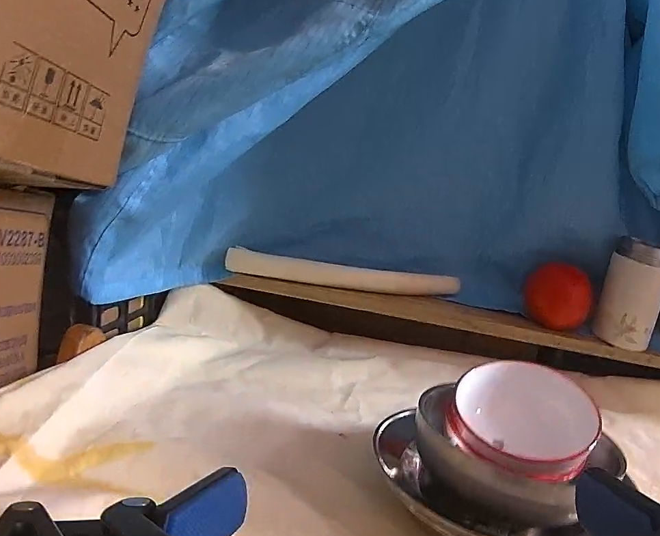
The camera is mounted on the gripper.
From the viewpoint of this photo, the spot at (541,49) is 474 mm away.
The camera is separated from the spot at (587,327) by 479 mm.
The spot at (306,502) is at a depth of 242 mm.
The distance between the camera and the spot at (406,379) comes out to 457 mm.
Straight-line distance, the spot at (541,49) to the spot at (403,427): 415 mm.
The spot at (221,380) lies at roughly 396 mm from the camera.
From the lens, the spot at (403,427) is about 296 mm away.
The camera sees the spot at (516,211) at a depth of 502 mm.
